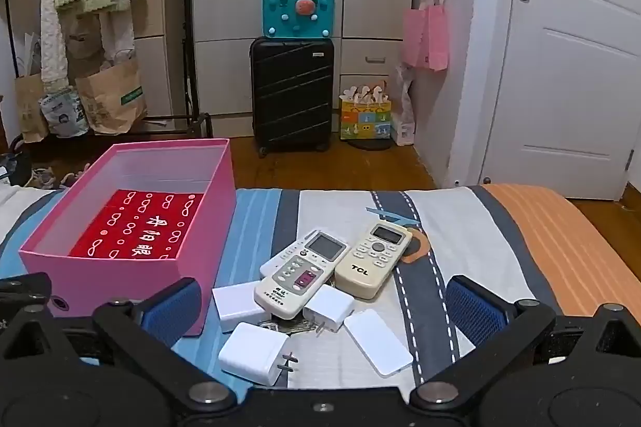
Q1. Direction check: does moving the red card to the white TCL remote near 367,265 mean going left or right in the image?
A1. right

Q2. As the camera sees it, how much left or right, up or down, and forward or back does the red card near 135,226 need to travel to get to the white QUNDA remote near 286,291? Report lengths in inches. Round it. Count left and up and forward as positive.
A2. -9, -2, -4

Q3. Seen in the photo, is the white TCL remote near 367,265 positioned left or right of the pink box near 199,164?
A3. right

